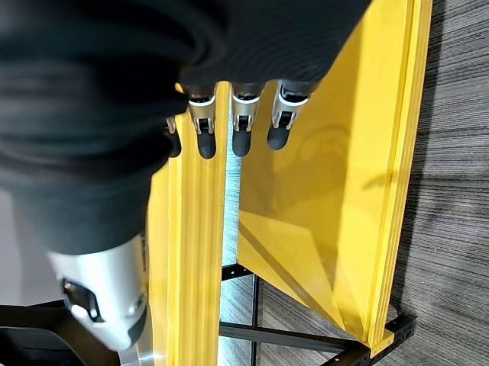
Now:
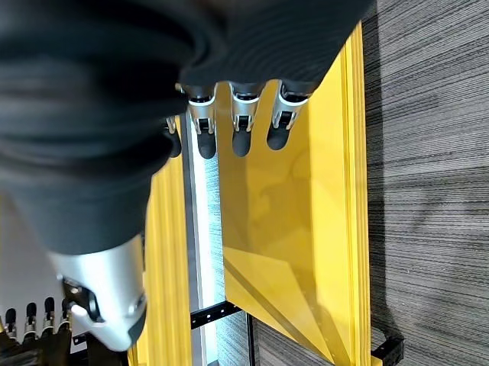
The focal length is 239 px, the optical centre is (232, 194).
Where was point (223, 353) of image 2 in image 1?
[226, 313]
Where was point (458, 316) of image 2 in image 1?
[482, 299]
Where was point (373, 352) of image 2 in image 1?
[385, 325]
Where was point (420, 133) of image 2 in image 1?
[477, 103]
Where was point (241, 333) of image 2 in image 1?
[246, 296]
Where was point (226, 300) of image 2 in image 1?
[237, 262]
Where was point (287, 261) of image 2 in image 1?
[309, 228]
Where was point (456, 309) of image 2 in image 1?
[481, 292]
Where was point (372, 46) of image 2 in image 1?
[435, 0]
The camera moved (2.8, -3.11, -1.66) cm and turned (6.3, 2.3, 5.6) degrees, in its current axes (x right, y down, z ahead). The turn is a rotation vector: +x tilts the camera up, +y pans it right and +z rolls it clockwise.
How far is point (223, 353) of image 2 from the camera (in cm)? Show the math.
Same point in image 1: (226, 313)
Lens distortion: small
Corrected for the turn = (226, 313) rotated by (-6.3, -2.3, -5.6) degrees = (229, 348)
Disparity in x = 229 - 223 = 6 px, too small to triangulate
Depth by eye ≈ 100.0 cm
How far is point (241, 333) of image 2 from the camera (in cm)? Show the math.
Same point in image 1: (246, 296)
Lens distortion: small
Corrected for the turn = (246, 296) rotated by (-6.3, -2.3, -5.6) degrees = (249, 327)
Disparity in x = 249 - 241 = 8 px, too small to triangulate
Depth by eye ≈ 89.1 cm
